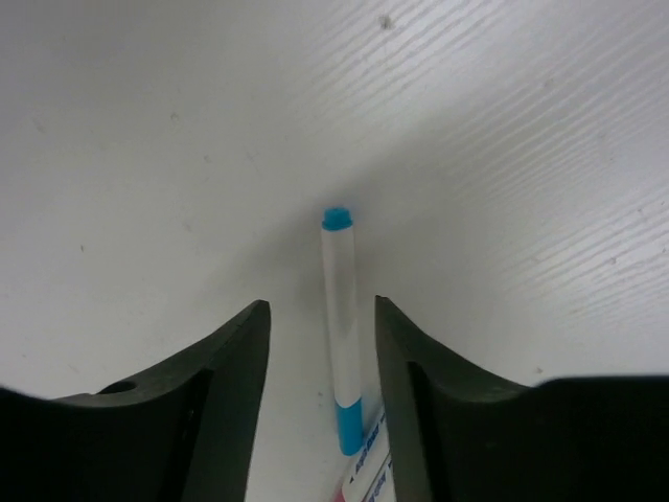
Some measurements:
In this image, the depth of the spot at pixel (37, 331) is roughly 9.2 in.
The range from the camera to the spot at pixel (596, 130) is 5.8 in.
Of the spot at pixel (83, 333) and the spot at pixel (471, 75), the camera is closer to the spot at pixel (471, 75).
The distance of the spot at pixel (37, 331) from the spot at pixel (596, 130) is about 11.5 in.
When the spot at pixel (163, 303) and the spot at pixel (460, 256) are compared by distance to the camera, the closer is the spot at pixel (460, 256).
